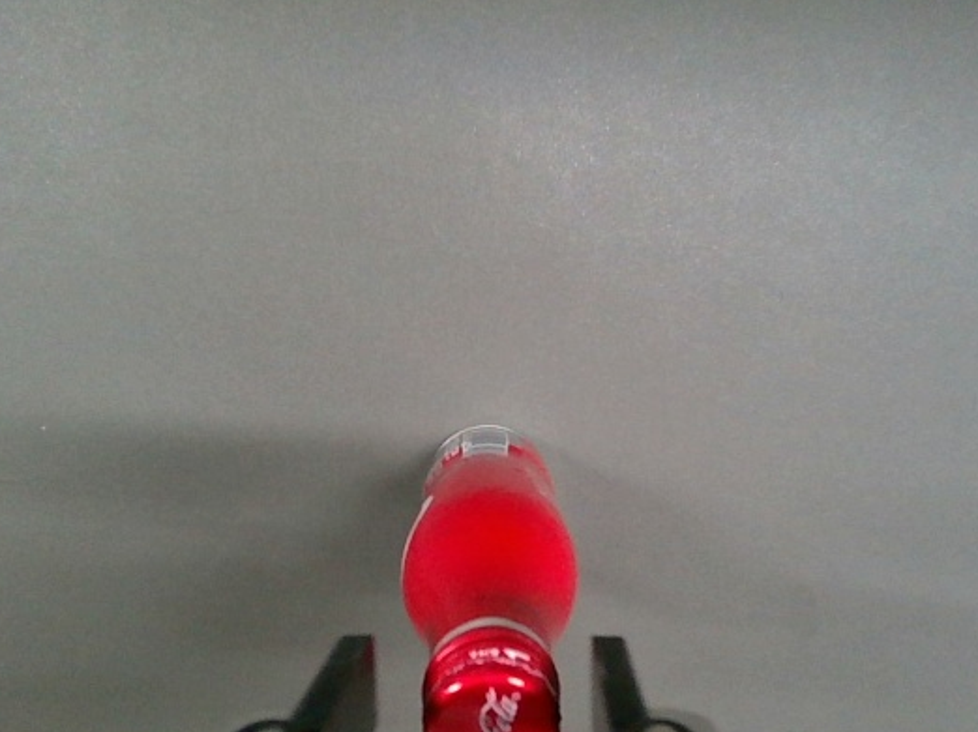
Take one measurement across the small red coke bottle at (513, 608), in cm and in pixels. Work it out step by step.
Physical size ≈ 4.2 cm
Endpoints: (405, 608), (574, 608)
Size in pixels = 574 - 405 = 169 px
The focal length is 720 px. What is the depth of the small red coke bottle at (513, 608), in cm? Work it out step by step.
Depth = focal length · physical size / size in pixels = 720 · 4.2 / 169 = 17.9 cm
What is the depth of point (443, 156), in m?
0.28
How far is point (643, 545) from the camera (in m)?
0.31
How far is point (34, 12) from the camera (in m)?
0.26
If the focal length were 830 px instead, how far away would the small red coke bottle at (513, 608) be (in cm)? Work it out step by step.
Depth = focal length · physical size / size in pixels = 830 · 4.2 / 169 = 20.6 cm
